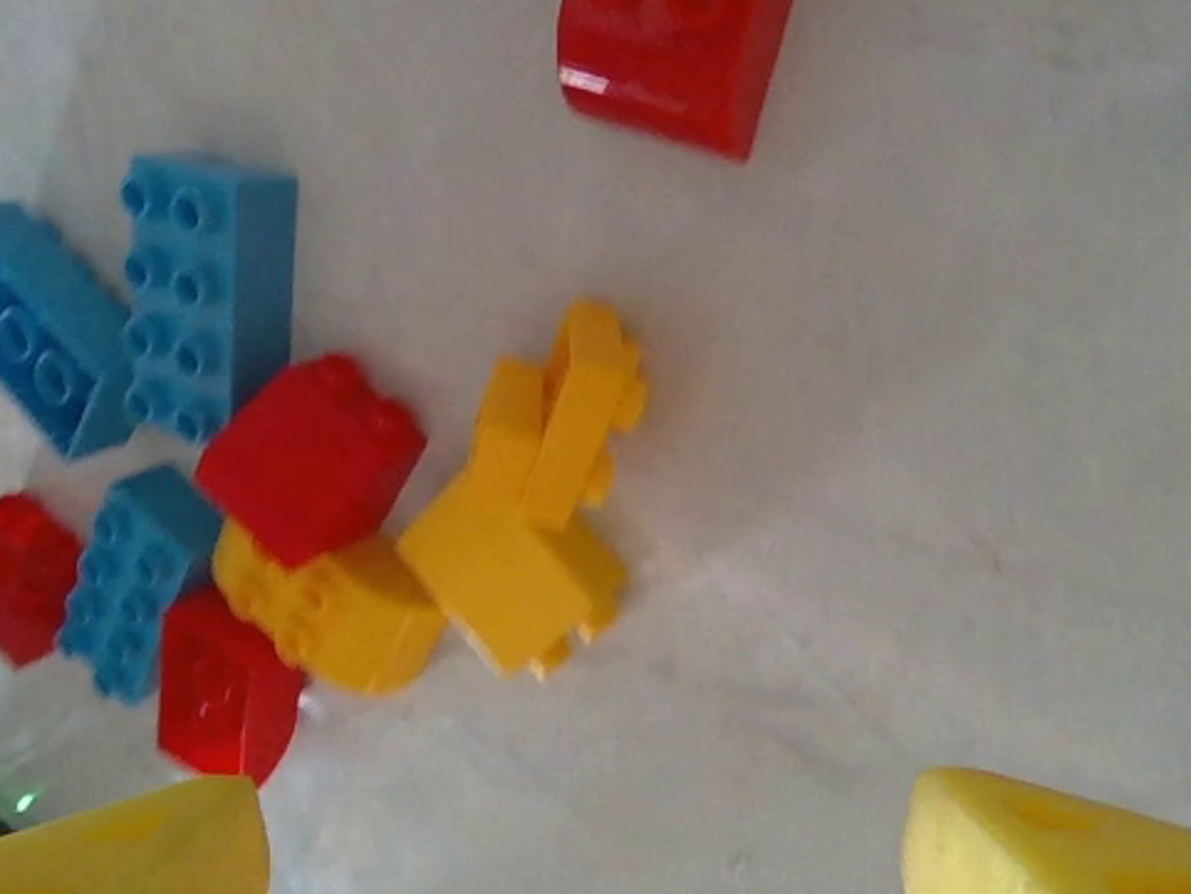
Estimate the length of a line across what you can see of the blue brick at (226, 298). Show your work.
True span ≈ 3.5 cm
Opposite edges: (134, 298), (290, 298)
Span in pixels = 290 - 134 = 156 px
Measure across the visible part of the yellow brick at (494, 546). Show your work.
True span ≈ 3.8 cm
Opposite edges: (443, 491), (570, 629)
Span in pixels = √((570 - 443)² + (629 - 491)²) = 188 px
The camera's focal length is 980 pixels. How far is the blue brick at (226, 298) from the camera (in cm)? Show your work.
Distance from the camera = focal length · true span / span in pixels = 980 · 3.5 / 156 = 22.0 cm
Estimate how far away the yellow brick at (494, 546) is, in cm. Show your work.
Distance from the camera = focal length · true span / span in pixels = 980 · 3.8 / 188 = 19.8 cm
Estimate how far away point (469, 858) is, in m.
0.252
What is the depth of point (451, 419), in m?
0.214
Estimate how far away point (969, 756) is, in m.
0.178
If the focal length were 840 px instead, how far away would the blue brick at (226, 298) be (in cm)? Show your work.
Distance from the camera = focal length · true span / span in pixels = 840 · 3.5 / 156 = 18.8 cm
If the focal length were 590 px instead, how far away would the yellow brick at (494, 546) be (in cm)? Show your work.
Distance from the camera = focal length · true span / span in pixels = 590 · 3.8 / 188 = 11.9 cm
